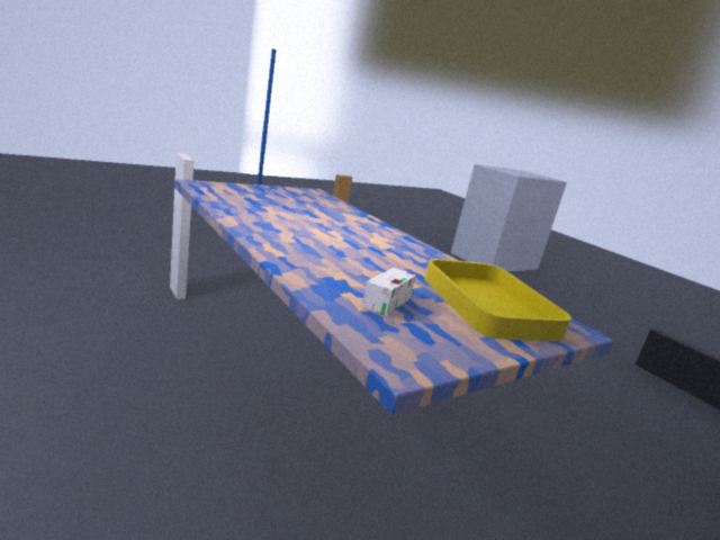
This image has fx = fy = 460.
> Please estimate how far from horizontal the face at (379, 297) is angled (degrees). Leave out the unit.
90
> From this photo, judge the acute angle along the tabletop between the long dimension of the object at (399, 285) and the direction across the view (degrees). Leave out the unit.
61
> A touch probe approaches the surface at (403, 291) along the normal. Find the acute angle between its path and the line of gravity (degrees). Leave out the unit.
89
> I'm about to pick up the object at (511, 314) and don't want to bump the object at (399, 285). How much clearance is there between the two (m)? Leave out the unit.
0.07
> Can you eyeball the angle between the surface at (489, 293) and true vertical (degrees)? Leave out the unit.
90
